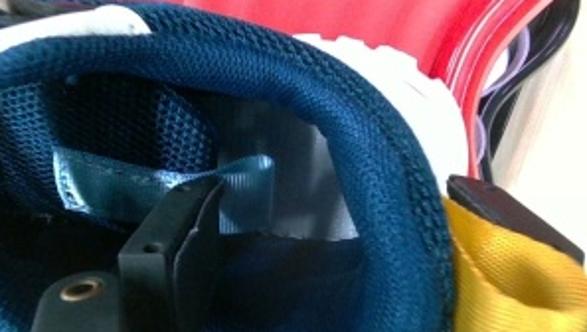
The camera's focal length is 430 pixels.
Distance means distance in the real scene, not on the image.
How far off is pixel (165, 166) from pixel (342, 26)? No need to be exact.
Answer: 4 in
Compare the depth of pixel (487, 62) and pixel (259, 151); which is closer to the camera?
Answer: Pixel (259, 151)
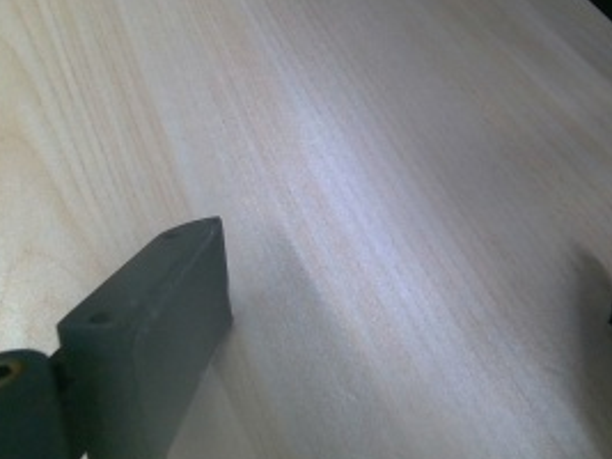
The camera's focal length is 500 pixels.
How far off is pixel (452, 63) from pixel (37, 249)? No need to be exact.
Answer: 4 in
